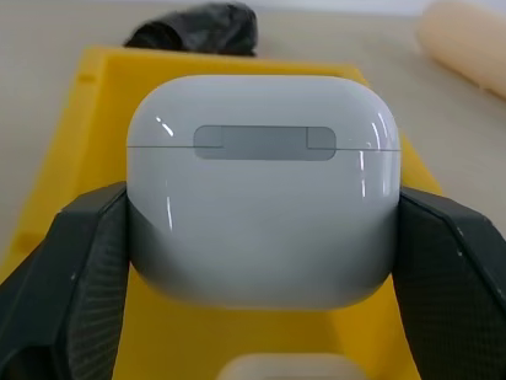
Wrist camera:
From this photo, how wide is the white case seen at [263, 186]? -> Around 2.0 inches.
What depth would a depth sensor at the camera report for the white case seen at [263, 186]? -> Around 3.4 inches.
